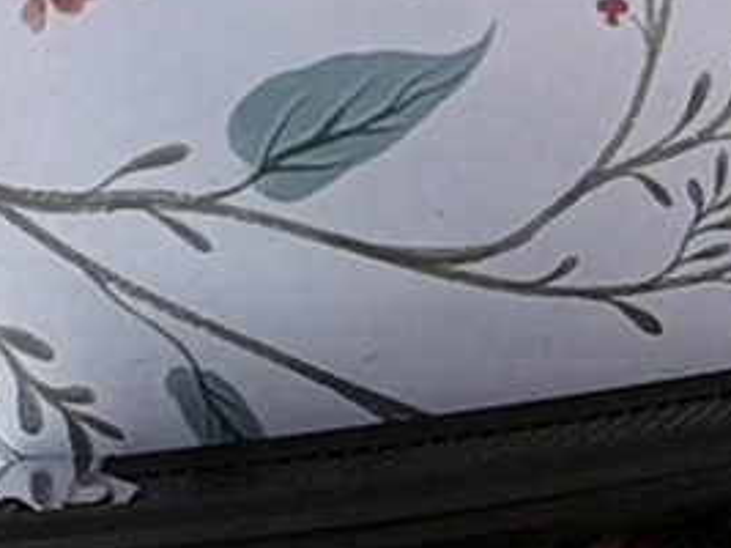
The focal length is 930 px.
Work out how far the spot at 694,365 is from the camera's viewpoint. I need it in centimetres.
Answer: 11.7 cm
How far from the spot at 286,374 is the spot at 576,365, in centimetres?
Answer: 3.6 cm
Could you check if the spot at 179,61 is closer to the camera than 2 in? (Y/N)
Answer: N
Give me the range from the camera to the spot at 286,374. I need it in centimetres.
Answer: 11.3 cm
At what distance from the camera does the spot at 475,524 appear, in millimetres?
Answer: 84 mm
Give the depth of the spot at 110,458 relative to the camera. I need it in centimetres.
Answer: 11.3 cm
